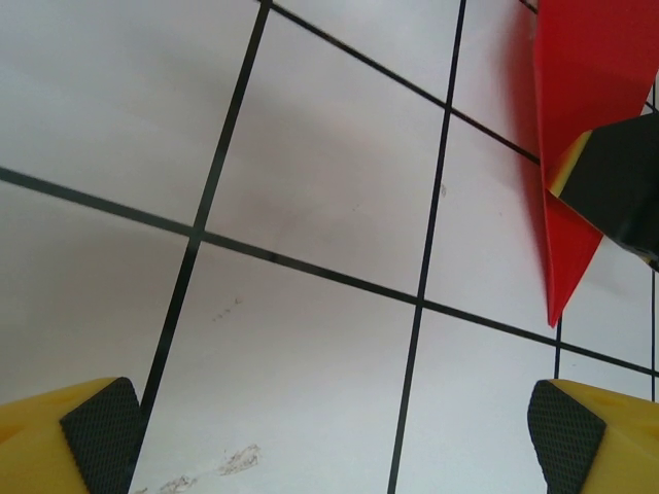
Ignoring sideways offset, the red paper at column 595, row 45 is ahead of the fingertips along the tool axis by 8.7in.
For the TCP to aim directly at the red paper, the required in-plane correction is 6.6in right and 2.9in up.
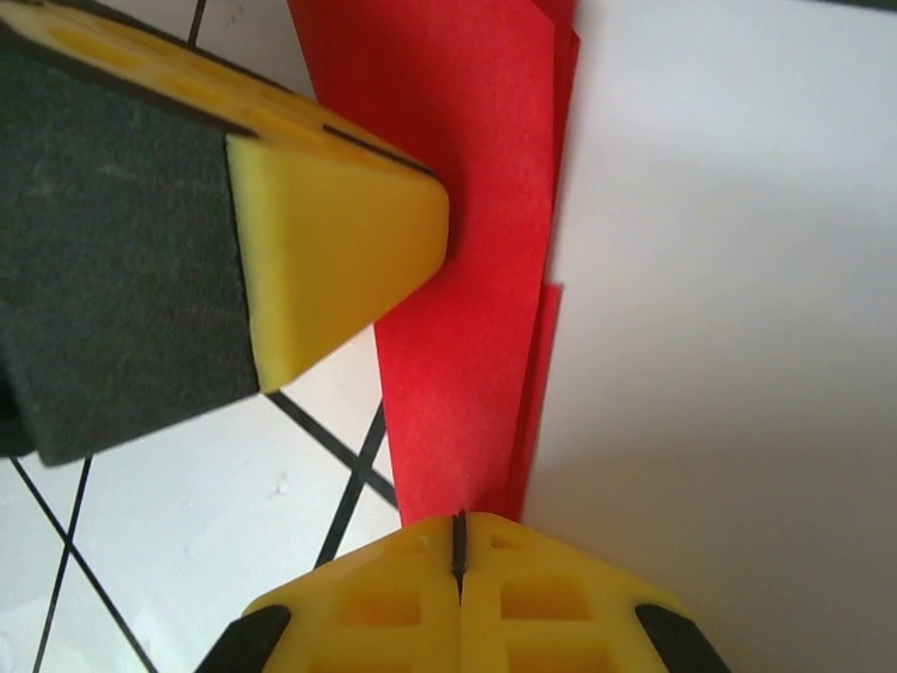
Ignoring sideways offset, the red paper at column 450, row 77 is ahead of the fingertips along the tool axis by 1.5in.
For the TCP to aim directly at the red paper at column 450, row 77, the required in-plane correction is 0.1in left and 2.8in up.
